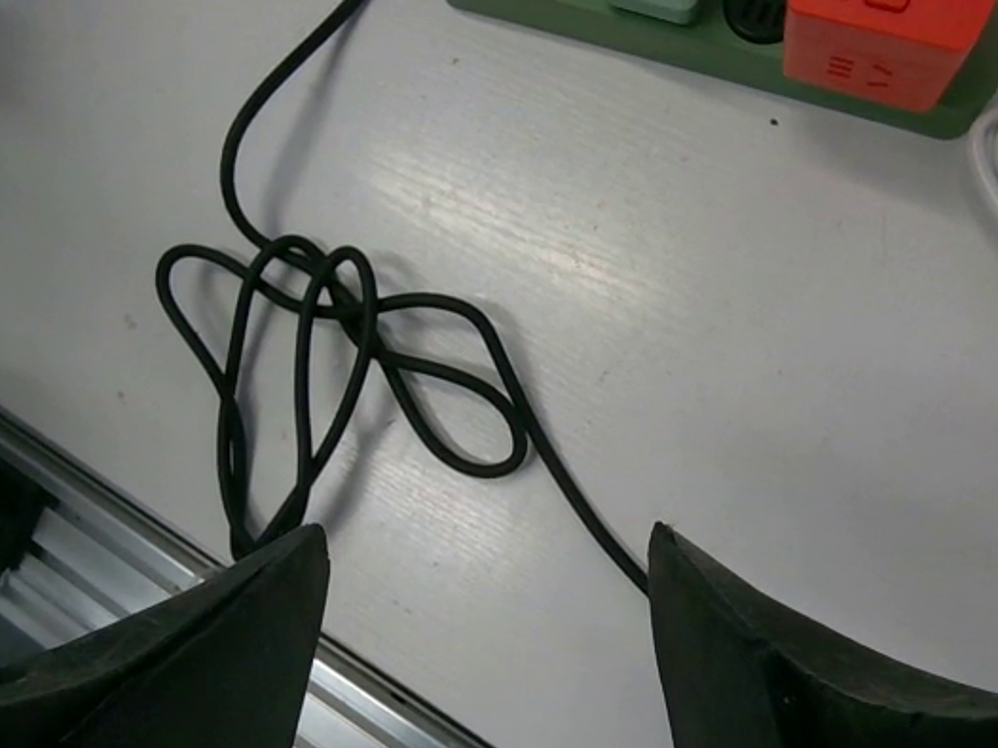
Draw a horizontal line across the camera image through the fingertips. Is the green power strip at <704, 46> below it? no
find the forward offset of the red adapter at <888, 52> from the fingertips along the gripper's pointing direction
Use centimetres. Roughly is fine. 18 centimetres
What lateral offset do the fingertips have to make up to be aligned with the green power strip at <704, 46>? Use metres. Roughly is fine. right by 0.09 metres
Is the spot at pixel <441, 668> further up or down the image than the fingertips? down
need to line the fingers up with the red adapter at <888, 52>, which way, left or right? right
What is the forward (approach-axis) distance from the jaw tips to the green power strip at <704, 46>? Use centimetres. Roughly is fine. 25 centimetres
